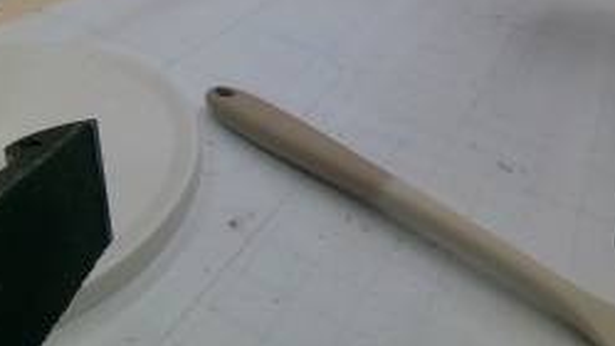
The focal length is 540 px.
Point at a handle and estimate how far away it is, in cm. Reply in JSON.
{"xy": [245, 112], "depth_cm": 28.5}
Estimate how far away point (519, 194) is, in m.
0.270
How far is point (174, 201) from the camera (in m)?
0.233
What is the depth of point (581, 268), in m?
0.233
